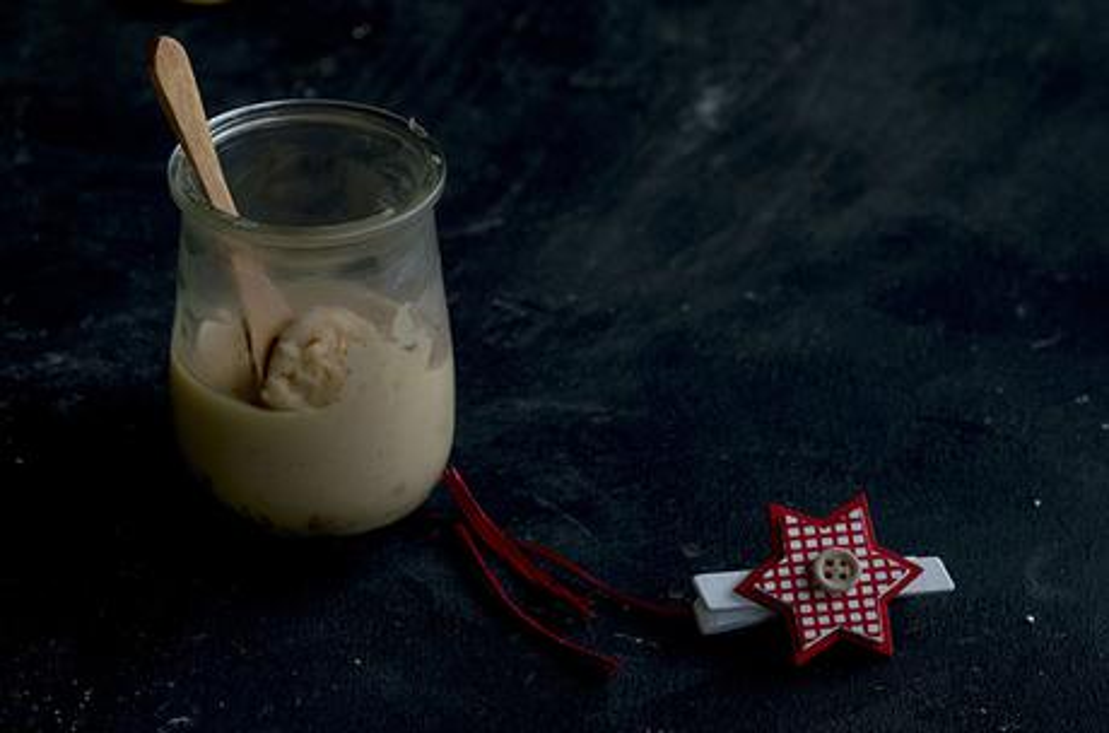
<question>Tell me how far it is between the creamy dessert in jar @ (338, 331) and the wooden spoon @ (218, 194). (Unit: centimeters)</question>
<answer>It comes to 4 cm.</answer>
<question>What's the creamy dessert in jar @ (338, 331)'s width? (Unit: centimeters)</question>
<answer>About 7 cm.</answer>
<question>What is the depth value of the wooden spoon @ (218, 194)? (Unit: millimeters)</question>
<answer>Looks like 662 mm.</answer>
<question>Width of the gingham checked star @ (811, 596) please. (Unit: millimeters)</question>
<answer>Around 41 mm, I'd say.</answer>
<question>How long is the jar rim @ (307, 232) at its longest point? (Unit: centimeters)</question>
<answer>around 7 cm</answer>
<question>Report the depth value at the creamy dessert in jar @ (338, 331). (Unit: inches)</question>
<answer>It's roughly 26 in from the lens.</answer>
